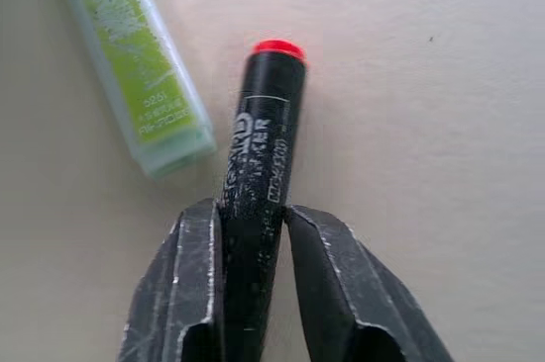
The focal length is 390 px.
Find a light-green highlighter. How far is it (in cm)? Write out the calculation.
Location: (161, 115)
Endpoints: (93, 60), (165, 27)
Apparent size = √((165 − 93)² + (60 − 27)²) = 79 px
Real size ≈ 2.5 cm
Depth = focal length × real size / apparent size = 390 × 2.5 / 79 = 12.3 cm
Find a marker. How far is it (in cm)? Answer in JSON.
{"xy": [266, 122], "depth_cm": 10.2}
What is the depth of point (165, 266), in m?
0.068
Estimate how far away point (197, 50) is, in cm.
12.9
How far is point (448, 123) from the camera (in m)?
0.123
